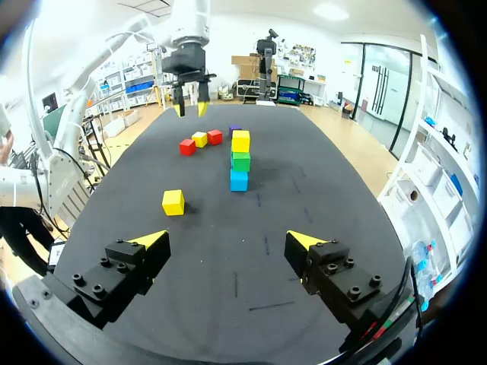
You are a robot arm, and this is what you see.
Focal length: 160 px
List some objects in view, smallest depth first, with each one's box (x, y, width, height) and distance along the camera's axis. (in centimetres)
- yellow cube: [162, 189, 23, 27]; 23.7 cm
- yellow cube: [231, 130, 19, 23]; 27.3 cm
- green cube: [231, 152, 19, 20]; 27.9 cm
- blue cube: [231, 170, 18, 22]; 28.3 cm
- red cube: [179, 139, 17, 17]; 37.3 cm
- yellow cube: [192, 132, 16, 16]; 40.4 cm
- red cube: [207, 130, 16, 15]; 41.8 cm
- white storage bin: [103, 118, 22, 20]; 237.4 cm
- white storage bin: [124, 110, 15, 17]; 277.1 cm
- cardboard box: [240, 65, 38, 17]; 312.7 cm

